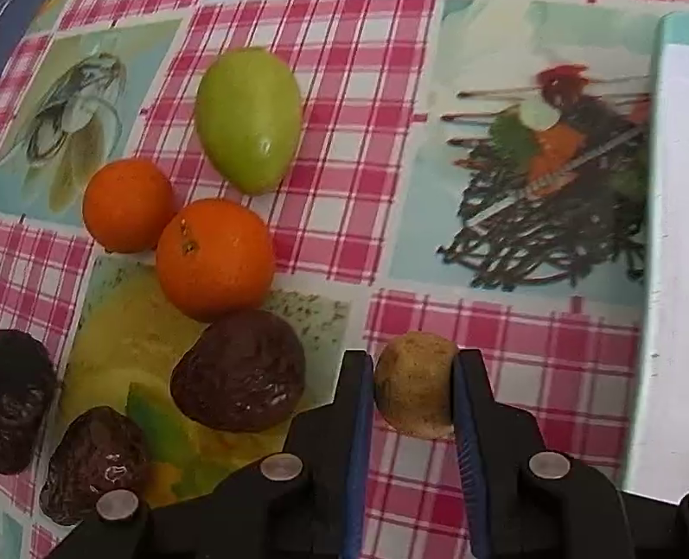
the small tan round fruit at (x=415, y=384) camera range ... 4.8 inches
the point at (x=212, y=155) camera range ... 6.7 inches
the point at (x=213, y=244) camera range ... 6.0 inches
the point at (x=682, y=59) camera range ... 5.4 inches
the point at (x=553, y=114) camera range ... 6.4 inches
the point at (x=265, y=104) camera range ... 6.4 inches
